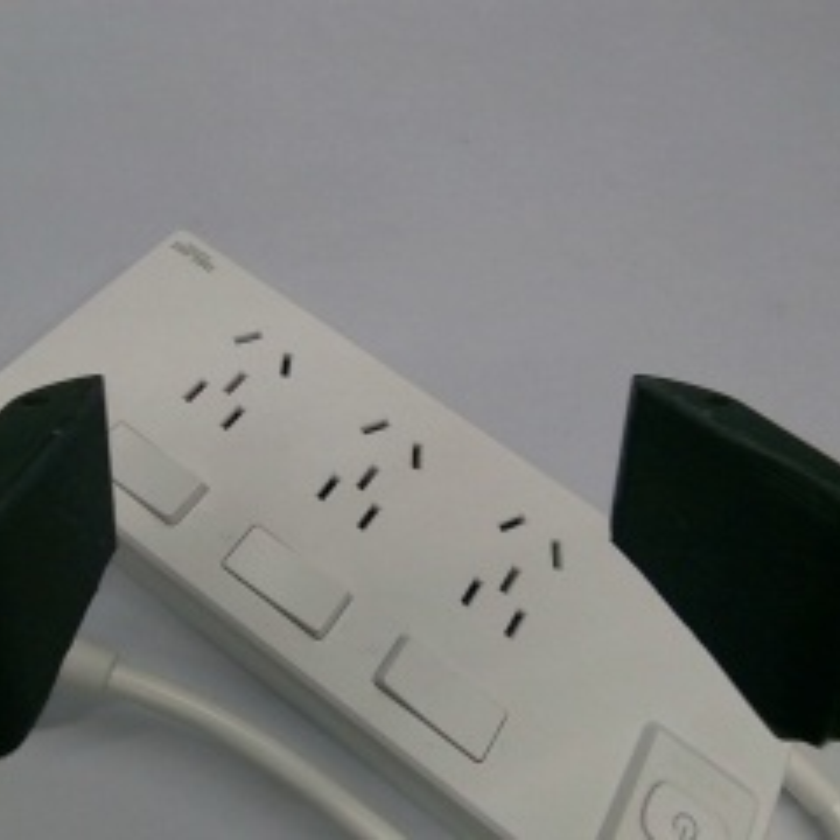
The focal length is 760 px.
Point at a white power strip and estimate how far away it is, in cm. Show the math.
Pixel: (414, 586)
Opposite edges: (299, 702), (499, 449)
Span in the image = √((499 − 299)² + (702 − 449)²) = 323 px
Actual span ≈ 8.5 cm
Distance = focal length × actual span ÷ span in the image = 760 × 8.5 ÷ 323 = 20.0 cm
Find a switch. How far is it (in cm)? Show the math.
Pixel: (295, 586)
Opposite edges: (241, 544), (337, 619)
Span in the image = √((337 − 241)² + (619 − 544)²) = 122 px
Actual span ≈ 2.9 cm
Distance = focal length × actual span ÷ span in the image = 760 × 2.9 ÷ 122 = 18.1 cm
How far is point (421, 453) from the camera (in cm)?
20.6
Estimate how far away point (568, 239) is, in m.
0.293
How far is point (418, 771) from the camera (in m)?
0.166
